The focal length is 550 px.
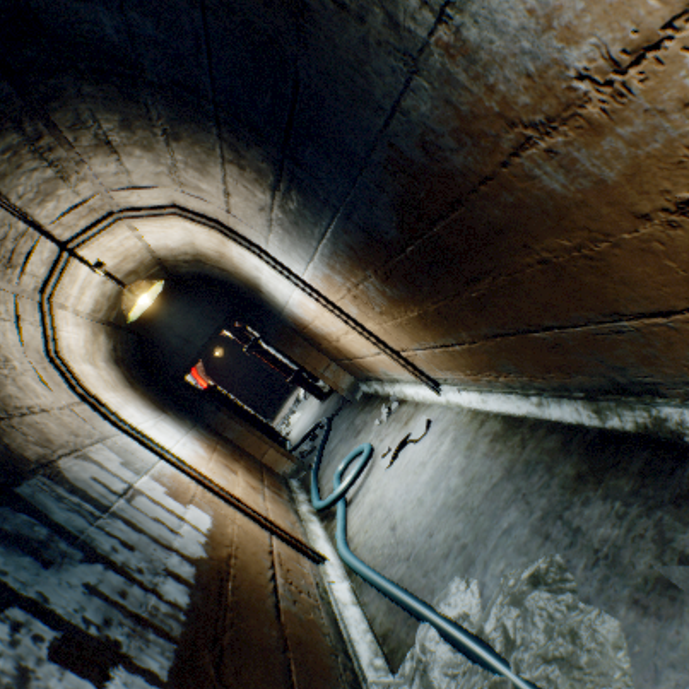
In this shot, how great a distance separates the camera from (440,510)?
3.44 m

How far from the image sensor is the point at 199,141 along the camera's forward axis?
2.83 meters

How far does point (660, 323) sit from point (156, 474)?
3096 millimetres

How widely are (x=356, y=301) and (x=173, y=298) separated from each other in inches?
177

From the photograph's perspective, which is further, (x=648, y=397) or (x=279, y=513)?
(x=279, y=513)

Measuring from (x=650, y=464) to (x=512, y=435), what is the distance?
3.82ft

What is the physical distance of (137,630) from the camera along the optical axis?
5.93 ft

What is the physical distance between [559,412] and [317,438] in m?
6.29

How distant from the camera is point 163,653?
1.77 meters

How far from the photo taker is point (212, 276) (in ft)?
23.2

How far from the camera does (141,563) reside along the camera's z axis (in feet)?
7.45

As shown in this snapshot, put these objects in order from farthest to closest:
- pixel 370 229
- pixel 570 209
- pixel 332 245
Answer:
pixel 332 245 → pixel 370 229 → pixel 570 209

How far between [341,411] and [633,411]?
6.49 meters

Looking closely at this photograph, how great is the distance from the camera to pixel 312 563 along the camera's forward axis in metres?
4.15

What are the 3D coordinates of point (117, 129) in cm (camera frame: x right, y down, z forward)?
(-117, -112, 292)

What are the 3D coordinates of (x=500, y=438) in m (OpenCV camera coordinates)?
(0.98, 0.59, 3.36)

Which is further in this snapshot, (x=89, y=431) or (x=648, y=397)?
(x=89, y=431)

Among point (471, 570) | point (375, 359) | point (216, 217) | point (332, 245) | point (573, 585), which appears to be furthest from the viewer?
point (375, 359)

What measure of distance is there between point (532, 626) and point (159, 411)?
15.7ft

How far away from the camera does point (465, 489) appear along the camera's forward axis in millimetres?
3314

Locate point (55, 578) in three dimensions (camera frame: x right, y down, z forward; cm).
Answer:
(-90, 74, 178)

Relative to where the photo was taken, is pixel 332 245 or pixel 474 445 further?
pixel 474 445

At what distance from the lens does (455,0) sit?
109cm
